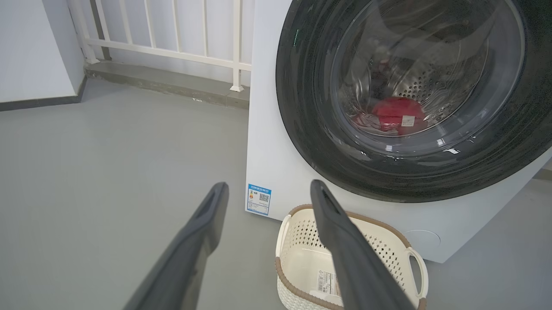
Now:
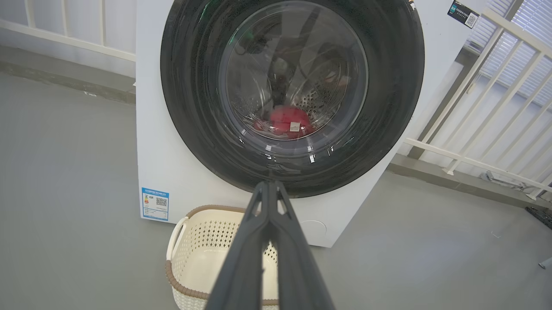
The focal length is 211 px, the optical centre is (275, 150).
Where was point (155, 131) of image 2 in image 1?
[262, 131]
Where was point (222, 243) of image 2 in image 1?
[318, 243]
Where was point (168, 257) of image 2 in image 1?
[277, 254]
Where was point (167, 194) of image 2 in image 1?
[269, 191]
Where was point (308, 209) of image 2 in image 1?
[417, 216]
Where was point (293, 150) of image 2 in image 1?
[404, 148]
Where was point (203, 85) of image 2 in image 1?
[310, 83]
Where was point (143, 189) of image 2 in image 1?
[249, 185]
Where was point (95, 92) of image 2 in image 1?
[201, 97]
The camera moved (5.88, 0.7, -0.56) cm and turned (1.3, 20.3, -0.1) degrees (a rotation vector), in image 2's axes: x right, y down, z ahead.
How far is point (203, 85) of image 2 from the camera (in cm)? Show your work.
Match in image 1: (310, 83)
Lens distortion: small
Corrected for the turn = (310, 83) rotated by (-1.3, -20.3, 0.1) degrees = (235, 88)
Parallax in x = 235 − 203 = 32 px
Pixels from centre = 235 − 275 = -40 px
Depth = (focal length × move right − pixels from centre × move ahead) / parallax = (211 × 5.88 − (-40) × (-0.56)) / 32 = (1240.68 − 22.4) / 32 = 1218.28 / 32 = 38.1 cm
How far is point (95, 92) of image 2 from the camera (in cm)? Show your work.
Match in image 1: (201, 97)
Lens distortion: too large to triangulate
Depth ≈ 97.9 cm
